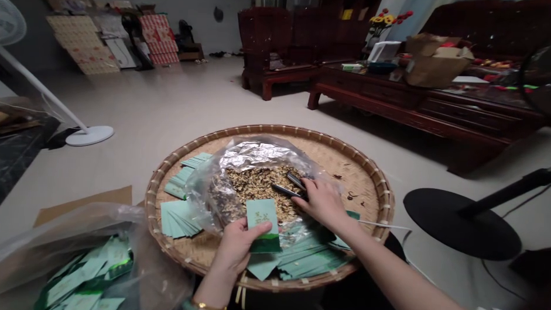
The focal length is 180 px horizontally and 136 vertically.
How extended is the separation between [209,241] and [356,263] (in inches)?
12.47

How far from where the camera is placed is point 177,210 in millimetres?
506

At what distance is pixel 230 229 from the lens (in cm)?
34.4

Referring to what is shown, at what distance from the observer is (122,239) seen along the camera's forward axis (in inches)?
22.92

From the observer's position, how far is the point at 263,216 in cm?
36.0

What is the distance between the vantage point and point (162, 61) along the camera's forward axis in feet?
12.313

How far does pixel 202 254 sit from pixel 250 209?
0.206 metres

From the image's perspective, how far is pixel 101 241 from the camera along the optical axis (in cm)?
62.7

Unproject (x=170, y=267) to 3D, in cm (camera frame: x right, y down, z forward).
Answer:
(-24.4, 33.9, 41.8)

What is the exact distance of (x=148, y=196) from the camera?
1.549 ft

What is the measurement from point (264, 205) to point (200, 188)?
16.1 centimetres

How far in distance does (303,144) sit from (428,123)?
1009 mm

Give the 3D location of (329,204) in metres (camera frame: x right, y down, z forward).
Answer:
(0.102, 0.126, 0.390)

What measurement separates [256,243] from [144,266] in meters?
0.342

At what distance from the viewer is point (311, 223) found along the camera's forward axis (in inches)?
17.44

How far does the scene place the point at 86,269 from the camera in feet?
1.593

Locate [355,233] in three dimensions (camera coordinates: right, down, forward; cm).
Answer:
(13.3, 17.6, 35.6)

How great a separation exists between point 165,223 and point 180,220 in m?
0.035
